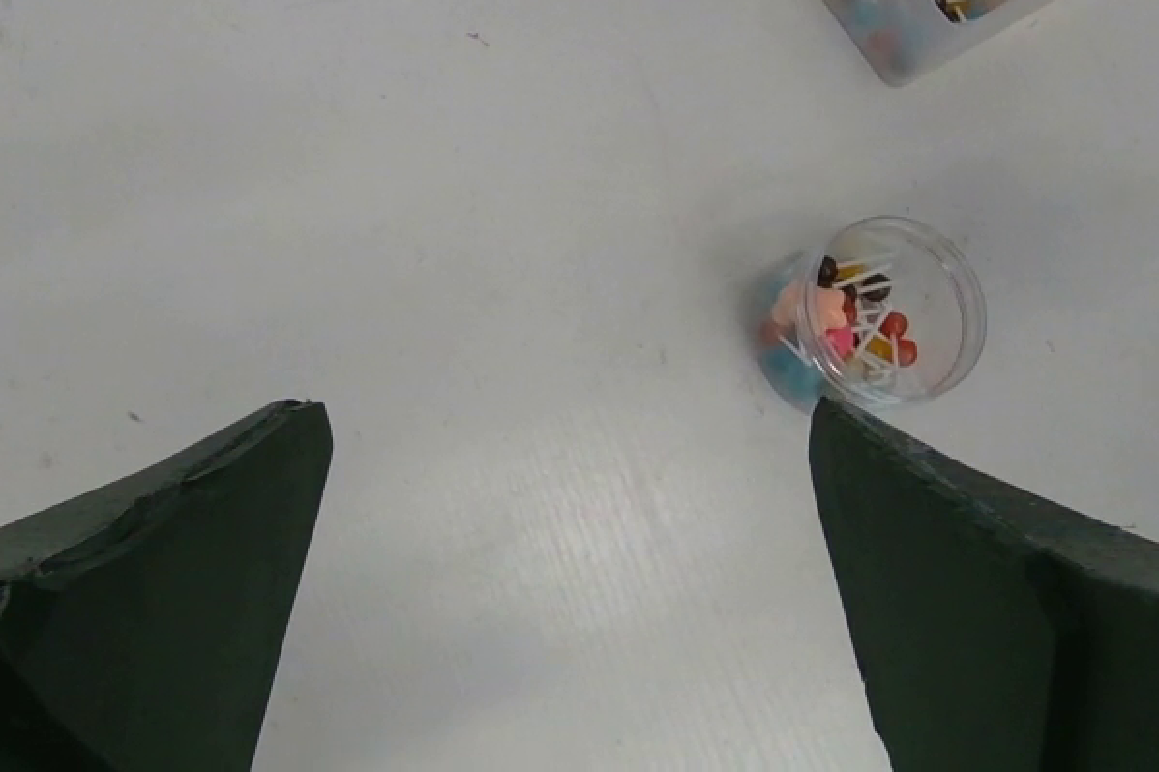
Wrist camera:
Is the little jar small enough across to fit a 0.06m opening? Answer: No
I'd like the distance from the camera to the little jar. Use m. Answer: 0.375m
